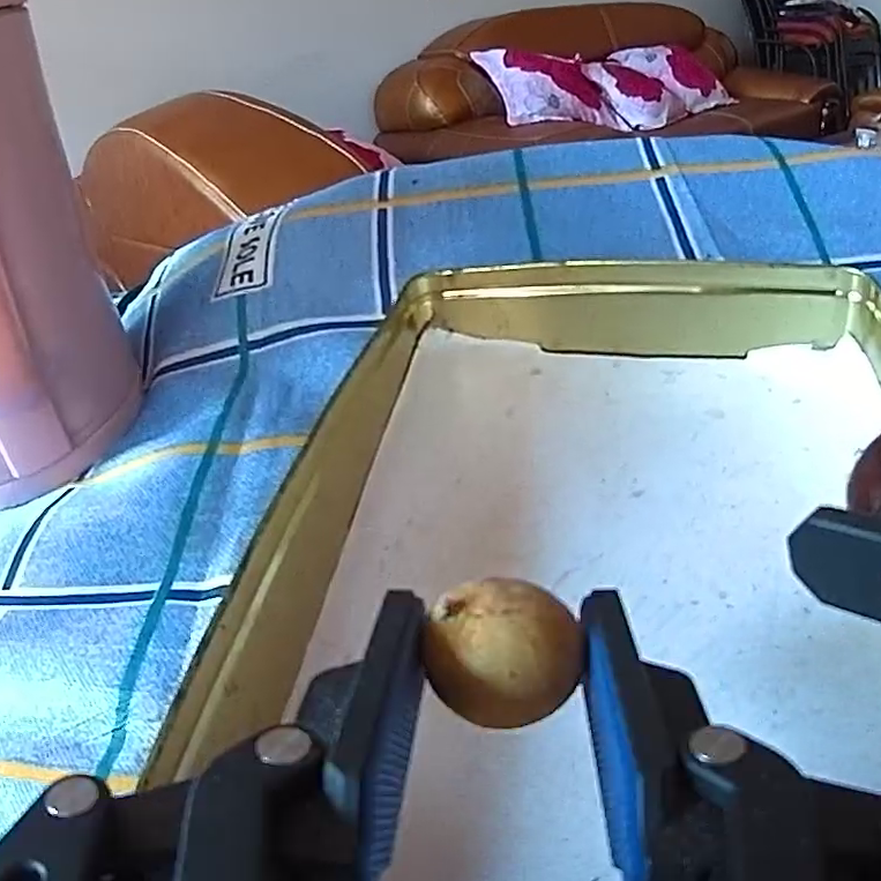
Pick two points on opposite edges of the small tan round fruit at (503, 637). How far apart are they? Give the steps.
Actual span ≈ 2.4 cm
Edge pixels: (503, 579), (503, 728)
Span in the image = 728 − 579 = 149 px
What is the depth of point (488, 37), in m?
2.425
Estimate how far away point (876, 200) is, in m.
0.347
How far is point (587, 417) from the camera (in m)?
0.268
